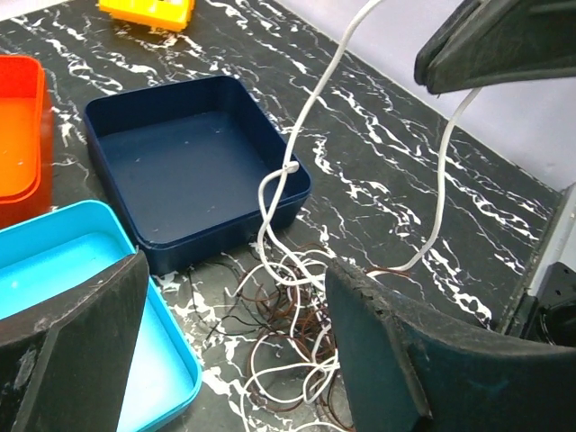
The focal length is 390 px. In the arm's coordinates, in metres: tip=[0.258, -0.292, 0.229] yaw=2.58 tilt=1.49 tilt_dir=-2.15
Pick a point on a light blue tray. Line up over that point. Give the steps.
Light blue tray: pixel (6, 270)
Spot straight below the gripper: (182, 384)
Offset right in the picture ~ -0.160 m
Offset up in the picture ~ 0.085 m
Picture right, in the arm's axes = (cos(yaw), sin(yaw)) = (cos(2.58), sin(2.58)) = (-0.846, 0.533)
Picture up, in the arm's axes = (-sin(yaw), cos(yaw)) = (-0.533, -0.846)
Move = offset right * picture right + offset up * picture up = -0.160 * (-0.846, 0.533) + 0.085 * (-0.533, -0.846) = (0.090, -0.157) m
Target = tip + move = (0.258, -0.292) + (0.090, -0.157) = (0.348, -0.449) m
Distance to move = sqrt(0.090**2 + (-0.157)**2) = 0.181 m
Lined up before the move (within 0.02 m)? 0.181 >= 0.02, so no
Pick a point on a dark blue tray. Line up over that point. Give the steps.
Dark blue tray: pixel (186, 146)
Spot straight below the gripper: (182, 384)
Offset right in the picture ~ -0.018 m
Offset up in the picture ~ 0.262 m
Picture right, in the arm's axes = (cos(yaw), sin(yaw)) = (cos(2.58), sin(2.58)) = (-0.846, 0.533)
Picture up, in the arm's axes = (-sin(yaw), cos(yaw)) = (-0.533, -0.846)
Move = offset right * picture right + offset up * picture up = -0.018 * (-0.846, 0.533) + 0.262 * (-0.533, -0.846) = (-0.124, -0.231) m
Target = tip + move = (0.258, -0.292) + (-0.124, -0.231) = (0.134, -0.523) m
Distance to move = sqrt((-0.124)**2 + (-0.231)**2) = 0.262 m
Lined up before the move (within 0.02 m)? 0.262 >= 0.02, so no
